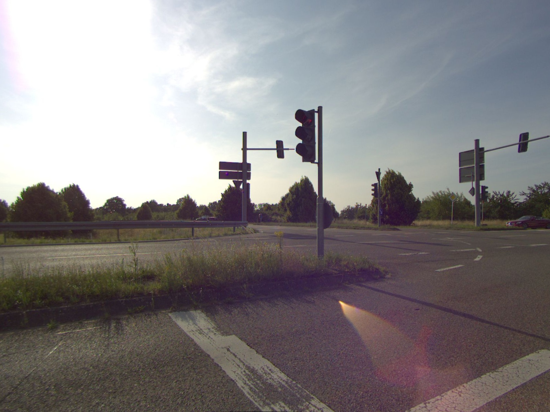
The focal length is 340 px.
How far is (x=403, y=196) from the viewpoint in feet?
149

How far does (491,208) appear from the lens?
68.5 m

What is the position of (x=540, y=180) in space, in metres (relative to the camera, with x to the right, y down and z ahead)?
(52.33, -4.88, 69.13)

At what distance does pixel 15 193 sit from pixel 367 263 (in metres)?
40.8

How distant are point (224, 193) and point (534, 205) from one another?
194ft

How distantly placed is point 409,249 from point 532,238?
1023 cm

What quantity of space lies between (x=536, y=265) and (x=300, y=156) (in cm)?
709

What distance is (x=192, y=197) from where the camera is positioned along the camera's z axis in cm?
7661

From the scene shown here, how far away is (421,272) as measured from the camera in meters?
8.03

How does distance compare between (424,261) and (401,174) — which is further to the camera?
(401,174)

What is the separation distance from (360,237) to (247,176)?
11746 mm

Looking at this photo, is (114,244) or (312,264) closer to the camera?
(312,264)

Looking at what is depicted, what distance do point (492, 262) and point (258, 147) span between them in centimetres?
1917

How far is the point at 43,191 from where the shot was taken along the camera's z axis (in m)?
36.9

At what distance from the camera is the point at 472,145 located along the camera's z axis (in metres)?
29.6

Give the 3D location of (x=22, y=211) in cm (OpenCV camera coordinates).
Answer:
(-2689, 53, 3486)

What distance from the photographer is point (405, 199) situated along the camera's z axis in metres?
45.9

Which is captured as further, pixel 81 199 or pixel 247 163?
pixel 81 199

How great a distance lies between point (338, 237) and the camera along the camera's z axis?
56.3 feet

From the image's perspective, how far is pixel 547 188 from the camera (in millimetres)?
70248

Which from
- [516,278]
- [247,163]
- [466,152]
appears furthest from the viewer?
[466,152]

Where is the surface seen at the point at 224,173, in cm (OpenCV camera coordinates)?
(-389, -237, 2573)

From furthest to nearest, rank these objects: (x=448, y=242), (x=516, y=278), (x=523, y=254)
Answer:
(x=448, y=242), (x=523, y=254), (x=516, y=278)
